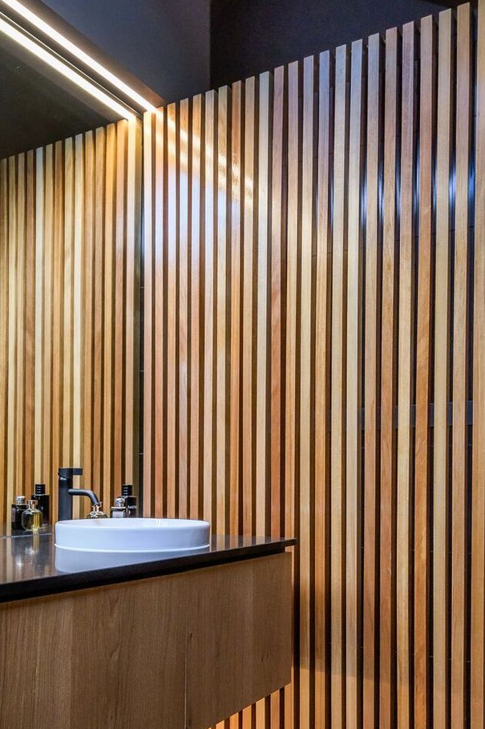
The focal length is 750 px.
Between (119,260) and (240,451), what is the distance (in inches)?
37.6

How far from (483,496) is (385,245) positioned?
0.92 metres

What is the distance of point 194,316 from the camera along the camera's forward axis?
119 inches

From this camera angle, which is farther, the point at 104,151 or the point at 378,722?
the point at 104,151

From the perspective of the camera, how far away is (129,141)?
323 cm

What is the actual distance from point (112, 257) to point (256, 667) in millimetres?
1735

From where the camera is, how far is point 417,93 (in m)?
2.73

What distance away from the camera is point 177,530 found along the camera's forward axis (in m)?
1.94

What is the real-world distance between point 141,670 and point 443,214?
177 cm

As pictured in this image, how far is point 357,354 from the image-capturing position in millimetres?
2706

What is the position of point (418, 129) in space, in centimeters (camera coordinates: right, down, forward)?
(59, -79, 271)

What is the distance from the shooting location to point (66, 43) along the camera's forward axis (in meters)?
2.78

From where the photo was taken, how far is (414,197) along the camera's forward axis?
2689 millimetres

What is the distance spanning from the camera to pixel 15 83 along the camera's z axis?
2707 millimetres

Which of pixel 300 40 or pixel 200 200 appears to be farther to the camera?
pixel 300 40

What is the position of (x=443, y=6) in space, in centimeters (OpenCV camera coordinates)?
(94, -168, 385)

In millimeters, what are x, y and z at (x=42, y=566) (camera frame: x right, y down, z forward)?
(-452, 457, 1611)

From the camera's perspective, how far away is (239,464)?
2880mm

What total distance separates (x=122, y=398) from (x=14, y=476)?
1.99 ft

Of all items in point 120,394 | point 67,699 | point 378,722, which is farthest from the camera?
point 120,394

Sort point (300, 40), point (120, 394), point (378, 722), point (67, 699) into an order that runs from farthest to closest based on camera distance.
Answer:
point (300, 40) → point (120, 394) → point (378, 722) → point (67, 699)

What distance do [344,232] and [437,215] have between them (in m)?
0.32
